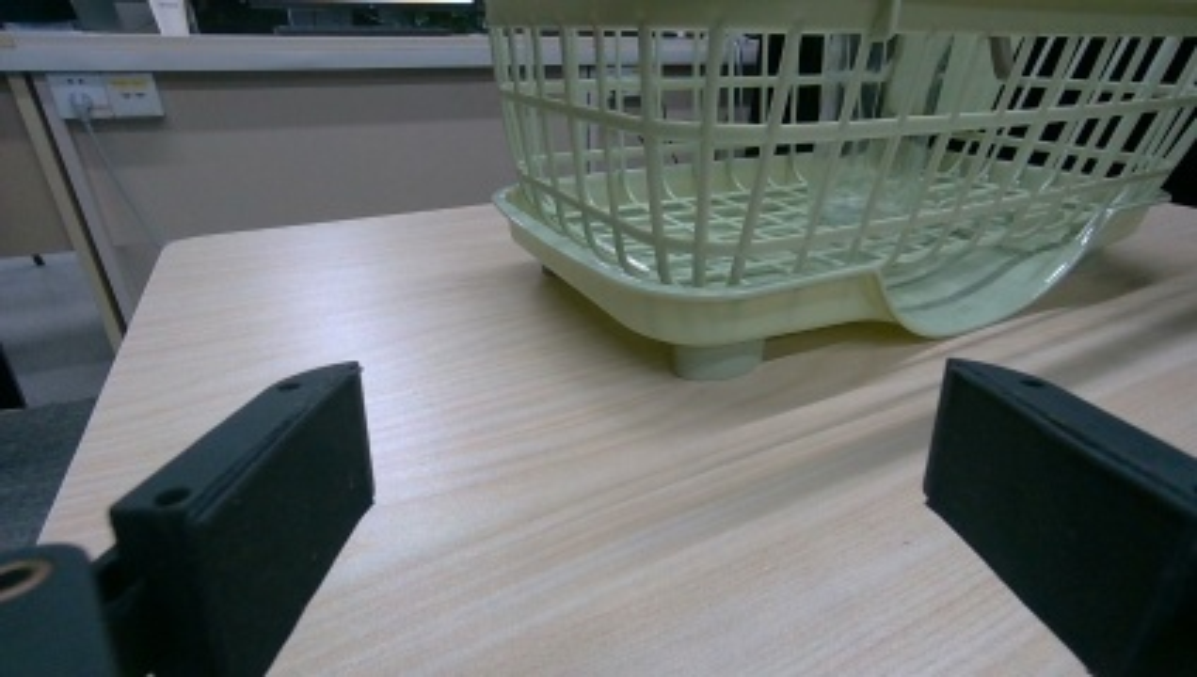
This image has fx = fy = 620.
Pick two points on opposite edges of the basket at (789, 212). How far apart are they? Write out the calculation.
Real size ≈ 39.0 cm
Edge pixels: (501, 190), (1158, 190)
Size in the image = 1158 − 501 = 657 px
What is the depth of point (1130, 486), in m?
0.062
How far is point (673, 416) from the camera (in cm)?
24.1
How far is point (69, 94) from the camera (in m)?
1.179
